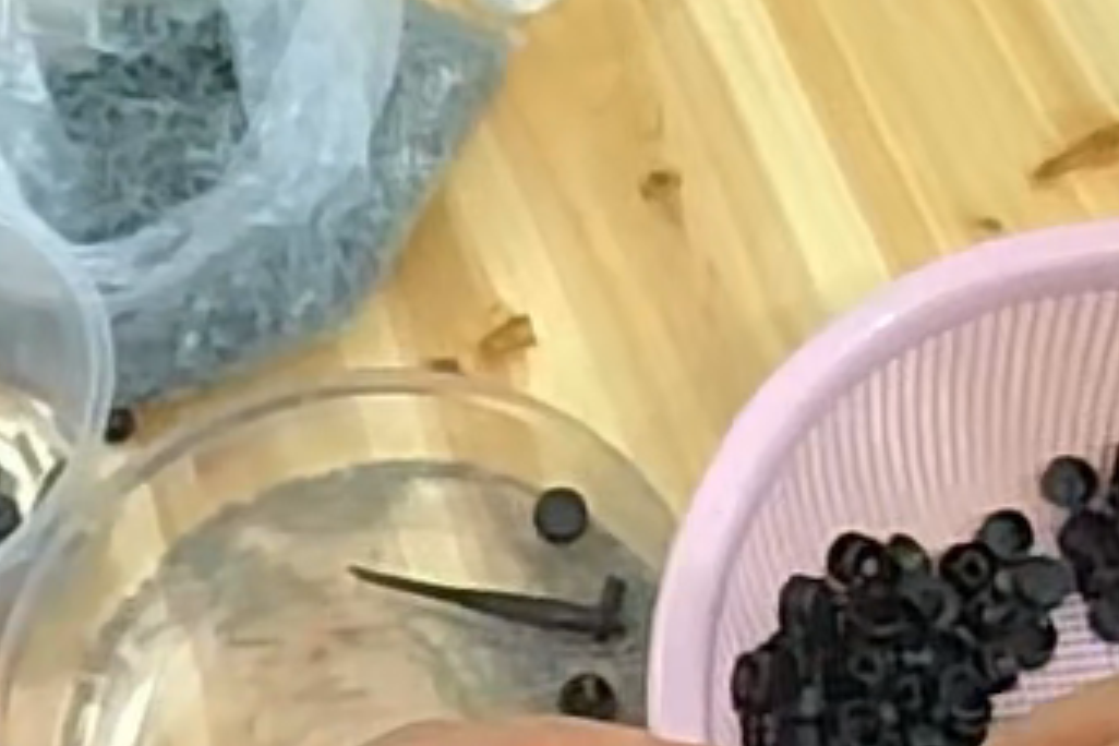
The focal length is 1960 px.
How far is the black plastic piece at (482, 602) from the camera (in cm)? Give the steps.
Edge pixels: (353, 576), (627, 585)
Actual size ≈ 8.5 cm
Size in the image = √((627 − 353)² + (585 − 576)²) = 274 px
Distance = focal length × actual size / size in the image = 1960 × 8.5 / 274 = 60.8 cm
